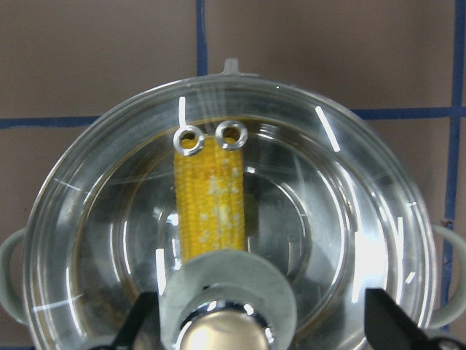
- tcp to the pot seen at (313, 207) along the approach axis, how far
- 13.2 cm
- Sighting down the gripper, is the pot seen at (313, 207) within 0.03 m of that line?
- no
